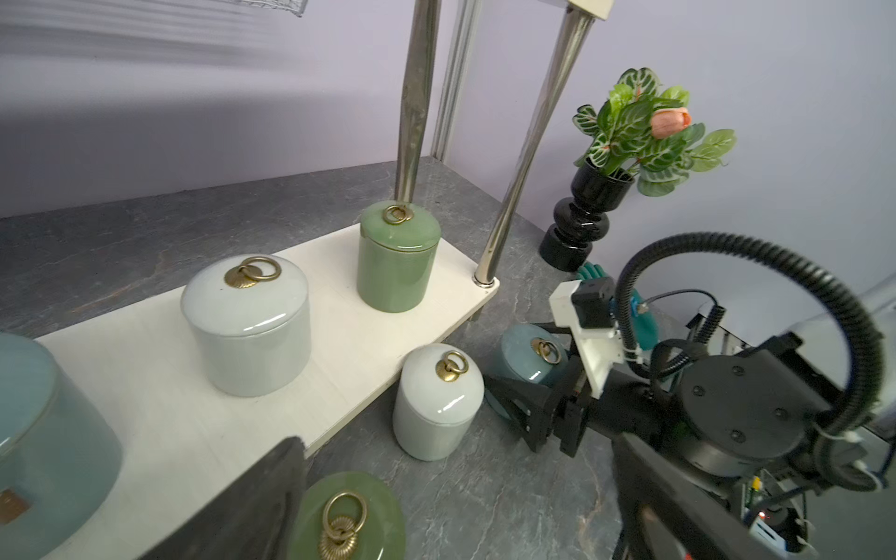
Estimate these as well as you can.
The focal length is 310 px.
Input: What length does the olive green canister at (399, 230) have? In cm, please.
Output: 10.7 cm
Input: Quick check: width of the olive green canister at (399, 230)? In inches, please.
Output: 2.8 in
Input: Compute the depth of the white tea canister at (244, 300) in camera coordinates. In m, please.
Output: 0.204 m
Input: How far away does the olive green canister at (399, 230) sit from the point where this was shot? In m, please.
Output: 0.294 m
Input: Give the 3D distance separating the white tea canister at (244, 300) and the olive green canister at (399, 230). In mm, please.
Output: 136 mm
